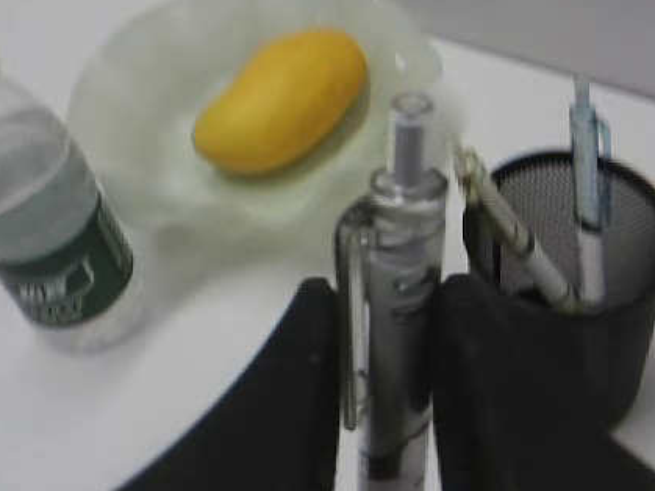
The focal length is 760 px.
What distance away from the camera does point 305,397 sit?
0.285ft

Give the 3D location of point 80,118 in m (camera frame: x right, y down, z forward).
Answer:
(-0.145, -0.076, 0.465)

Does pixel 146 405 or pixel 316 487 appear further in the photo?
pixel 146 405

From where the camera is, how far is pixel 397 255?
0.104 metres

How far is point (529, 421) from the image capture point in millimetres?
80

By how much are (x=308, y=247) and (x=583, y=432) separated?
351mm

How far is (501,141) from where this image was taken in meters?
0.455

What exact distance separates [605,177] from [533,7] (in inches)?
7.67

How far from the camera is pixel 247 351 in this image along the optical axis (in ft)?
1.298

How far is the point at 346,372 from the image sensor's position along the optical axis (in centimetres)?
11.5

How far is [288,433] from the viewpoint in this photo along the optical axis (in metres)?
0.080

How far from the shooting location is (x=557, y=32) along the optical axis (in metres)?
0.467

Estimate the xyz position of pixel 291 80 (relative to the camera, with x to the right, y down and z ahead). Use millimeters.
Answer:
(-21, -97, 448)

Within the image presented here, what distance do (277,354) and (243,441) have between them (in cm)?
1.8

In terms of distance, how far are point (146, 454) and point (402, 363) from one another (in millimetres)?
289

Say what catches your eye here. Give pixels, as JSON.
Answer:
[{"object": "clear-barrelled pen", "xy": [400, 224]}]

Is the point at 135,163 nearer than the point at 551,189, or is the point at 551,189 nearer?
the point at 551,189
